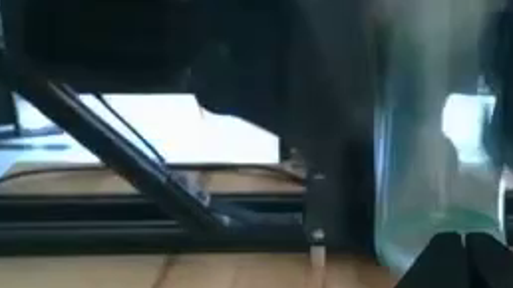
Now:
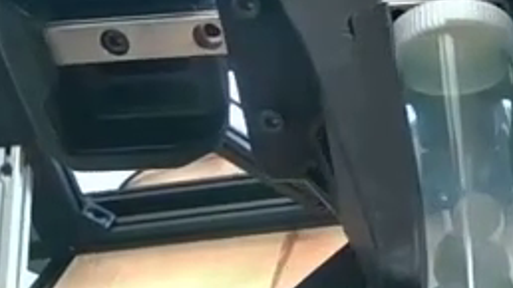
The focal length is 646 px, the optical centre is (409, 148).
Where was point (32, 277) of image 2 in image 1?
out of view
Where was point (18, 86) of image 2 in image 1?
out of view
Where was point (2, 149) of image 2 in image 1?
out of view
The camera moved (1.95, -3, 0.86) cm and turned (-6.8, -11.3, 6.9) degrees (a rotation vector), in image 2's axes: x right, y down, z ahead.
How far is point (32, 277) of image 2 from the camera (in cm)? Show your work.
Match in image 1: out of view, so can't triangulate
Estimated depth: about 52.4 cm
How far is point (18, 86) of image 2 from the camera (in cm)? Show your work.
Match in image 1: out of view, so can't triangulate
Estimated depth: about 13.4 cm
